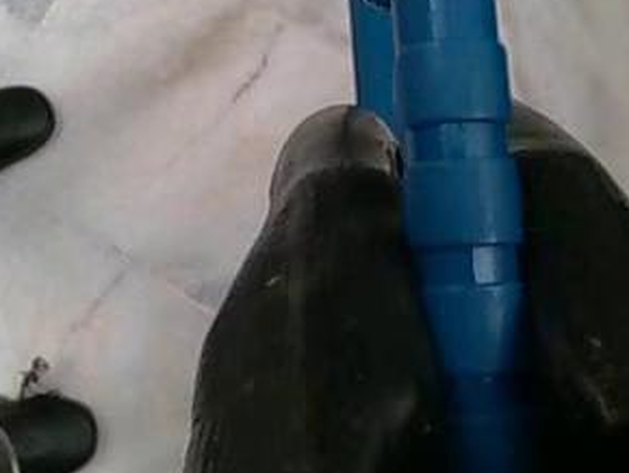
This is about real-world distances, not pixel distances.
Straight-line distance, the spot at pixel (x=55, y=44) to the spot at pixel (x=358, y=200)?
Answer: around 76.5cm
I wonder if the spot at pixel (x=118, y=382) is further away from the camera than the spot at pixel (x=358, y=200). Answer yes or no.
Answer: yes
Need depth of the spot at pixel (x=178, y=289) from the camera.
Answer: around 74.2cm
